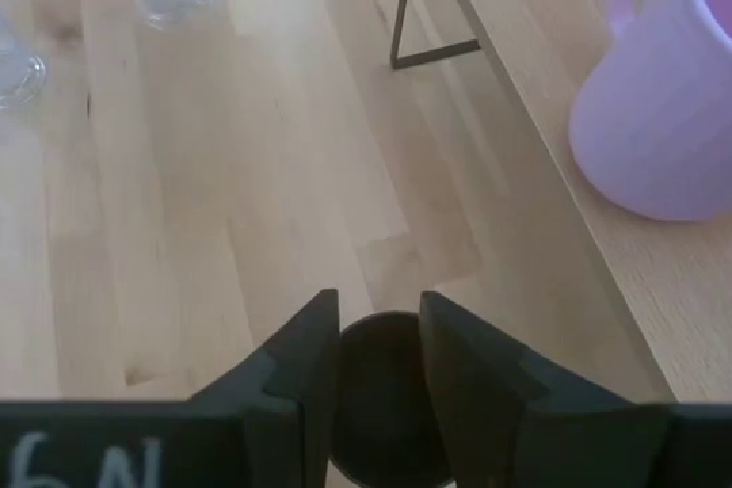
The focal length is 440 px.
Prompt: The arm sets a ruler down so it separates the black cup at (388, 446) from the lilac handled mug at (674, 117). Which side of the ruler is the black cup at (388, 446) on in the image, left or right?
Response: left

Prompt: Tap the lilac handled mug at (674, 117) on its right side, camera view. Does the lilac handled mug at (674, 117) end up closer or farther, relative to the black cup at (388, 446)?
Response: closer

